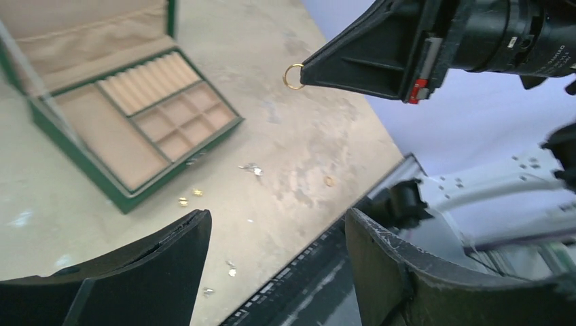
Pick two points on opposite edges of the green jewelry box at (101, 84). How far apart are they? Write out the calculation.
Real span ≈ 22.9 cm
Edges: (36, 124), (174, 41)
Span in pixels = √((174 - 36)² + (124 - 41)²) = 161 px
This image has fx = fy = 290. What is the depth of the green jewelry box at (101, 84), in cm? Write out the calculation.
Depth = focal length × real span / span in pixels = 290 × 22.9 / 161 = 41.2 cm
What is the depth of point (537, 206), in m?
0.703
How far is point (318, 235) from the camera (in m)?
0.567
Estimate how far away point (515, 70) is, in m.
0.214
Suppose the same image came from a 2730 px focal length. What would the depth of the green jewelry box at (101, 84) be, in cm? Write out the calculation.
Depth = focal length × real span / span in pixels = 2730 × 22.9 / 161 = 388.3 cm
